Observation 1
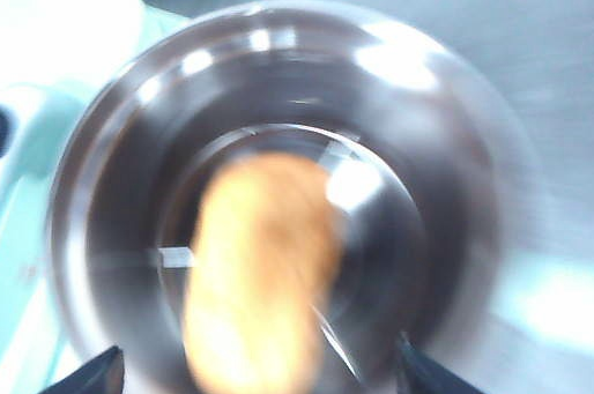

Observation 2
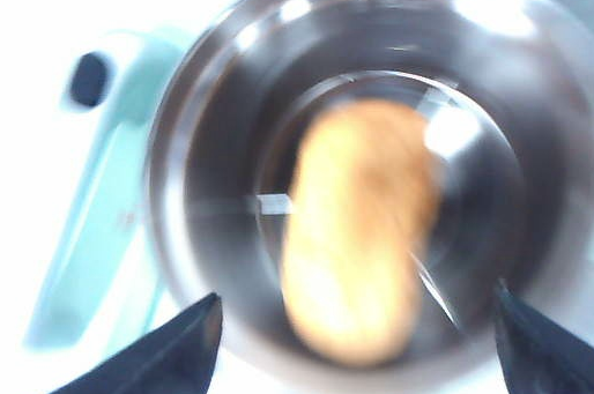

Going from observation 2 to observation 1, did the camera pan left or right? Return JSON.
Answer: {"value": "right"}
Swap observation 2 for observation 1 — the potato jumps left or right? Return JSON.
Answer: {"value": "left"}
